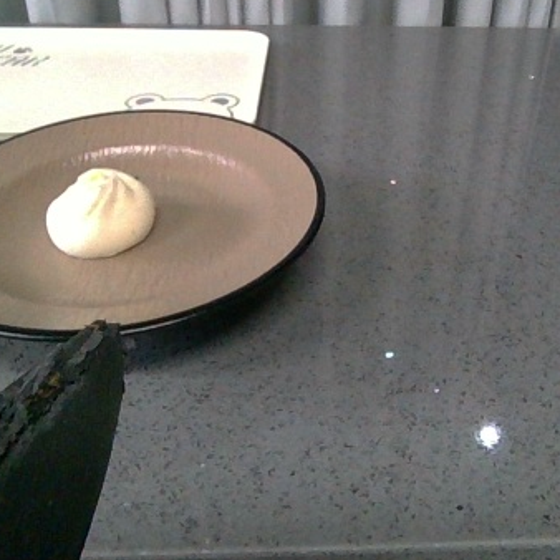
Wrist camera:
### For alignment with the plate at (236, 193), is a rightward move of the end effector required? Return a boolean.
false

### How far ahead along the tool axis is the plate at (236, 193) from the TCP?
0.280m

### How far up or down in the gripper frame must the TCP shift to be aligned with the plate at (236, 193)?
0.136m down

